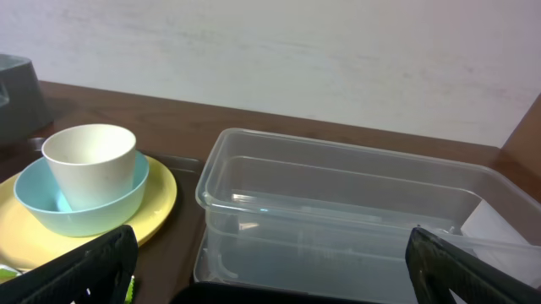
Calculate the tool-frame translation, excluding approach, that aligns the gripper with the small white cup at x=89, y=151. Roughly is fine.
185 mm to the left and 46 mm down
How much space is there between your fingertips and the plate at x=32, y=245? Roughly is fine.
275 mm
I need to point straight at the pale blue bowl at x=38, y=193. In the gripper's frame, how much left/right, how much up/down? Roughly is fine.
227 mm to the left and 78 mm down
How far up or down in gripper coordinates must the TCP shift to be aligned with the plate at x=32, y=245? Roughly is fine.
114 mm down
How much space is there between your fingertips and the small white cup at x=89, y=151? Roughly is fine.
263 mm
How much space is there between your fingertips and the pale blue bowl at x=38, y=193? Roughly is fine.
284 mm
